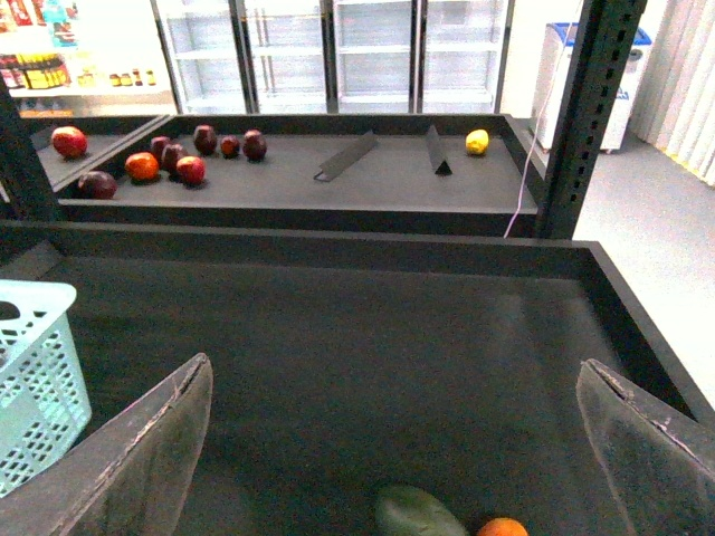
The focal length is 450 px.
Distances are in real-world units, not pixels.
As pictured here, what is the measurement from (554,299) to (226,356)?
0.568 meters

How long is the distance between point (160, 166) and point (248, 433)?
1.035 meters

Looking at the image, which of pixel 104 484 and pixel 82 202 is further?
pixel 82 202

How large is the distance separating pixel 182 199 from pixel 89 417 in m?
0.692

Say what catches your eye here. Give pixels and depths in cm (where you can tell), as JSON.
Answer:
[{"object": "orange fruit", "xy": [503, 527]}, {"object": "dark post", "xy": [581, 112], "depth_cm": 69.3}, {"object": "green fruit", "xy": [416, 515], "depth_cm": 43.1}]

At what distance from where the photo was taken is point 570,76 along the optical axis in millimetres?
699

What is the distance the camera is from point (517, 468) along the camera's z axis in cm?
51.9

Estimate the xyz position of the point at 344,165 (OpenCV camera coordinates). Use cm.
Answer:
(-3.7, -31.4, 130.0)

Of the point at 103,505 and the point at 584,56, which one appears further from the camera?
the point at 584,56

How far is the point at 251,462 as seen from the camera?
530mm

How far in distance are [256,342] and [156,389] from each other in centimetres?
64.0

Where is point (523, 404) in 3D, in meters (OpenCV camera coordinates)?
(0.224, 0.178, 0.599)

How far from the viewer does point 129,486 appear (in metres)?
0.069

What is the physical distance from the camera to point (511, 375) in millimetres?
644

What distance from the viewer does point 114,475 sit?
0.065 m

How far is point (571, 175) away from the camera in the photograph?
2.480 feet

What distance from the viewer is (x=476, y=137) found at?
1361 millimetres

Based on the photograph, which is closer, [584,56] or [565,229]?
[584,56]
